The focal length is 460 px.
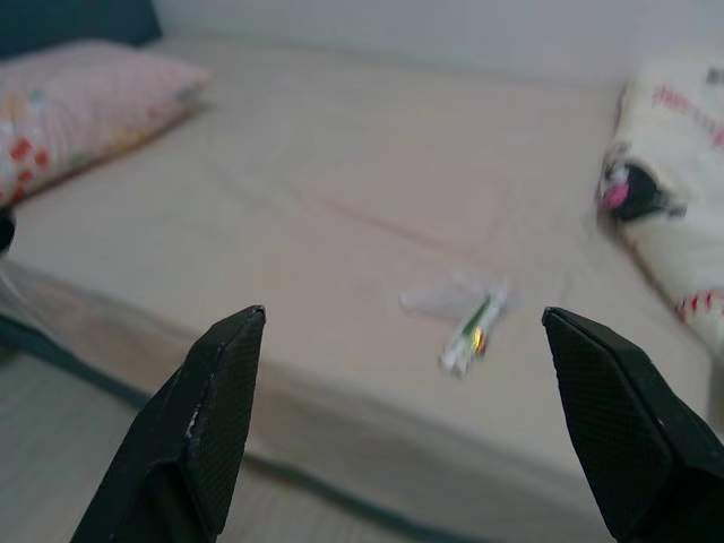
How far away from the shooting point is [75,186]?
0.821 m

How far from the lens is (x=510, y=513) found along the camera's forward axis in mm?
484

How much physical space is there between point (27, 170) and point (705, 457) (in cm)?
94.0

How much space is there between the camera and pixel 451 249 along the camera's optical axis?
65.1 cm

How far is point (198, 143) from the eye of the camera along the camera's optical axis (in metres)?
0.898

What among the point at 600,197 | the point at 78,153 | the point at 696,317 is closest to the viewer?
the point at 696,317

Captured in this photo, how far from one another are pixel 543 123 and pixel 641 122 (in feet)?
0.582

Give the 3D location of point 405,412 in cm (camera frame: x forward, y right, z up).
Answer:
(48.9, 4.5, -15.7)

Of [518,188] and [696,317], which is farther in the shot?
[518,188]

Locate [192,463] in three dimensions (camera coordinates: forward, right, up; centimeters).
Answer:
(6.7, -2.5, -2.9)

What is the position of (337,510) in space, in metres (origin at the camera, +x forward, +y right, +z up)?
(0.823, -0.046, -0.442)

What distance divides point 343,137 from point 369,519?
700 mm

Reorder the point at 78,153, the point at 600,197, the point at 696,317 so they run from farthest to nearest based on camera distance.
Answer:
the point at 78,153
the point at 600,197
the point at 696,317

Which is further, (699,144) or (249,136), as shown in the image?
(249,136)

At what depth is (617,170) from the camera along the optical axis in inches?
26.30

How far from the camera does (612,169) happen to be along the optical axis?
2.230ft

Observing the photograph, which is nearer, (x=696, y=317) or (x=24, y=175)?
(x=696, y=317)

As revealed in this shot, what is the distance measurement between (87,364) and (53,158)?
356 mm

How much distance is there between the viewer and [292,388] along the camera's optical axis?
1.767ft

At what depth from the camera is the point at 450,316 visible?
1.852 ft

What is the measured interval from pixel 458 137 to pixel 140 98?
1.974 feet

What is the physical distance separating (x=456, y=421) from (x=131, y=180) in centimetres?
69.2

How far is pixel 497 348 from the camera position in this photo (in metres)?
0.526
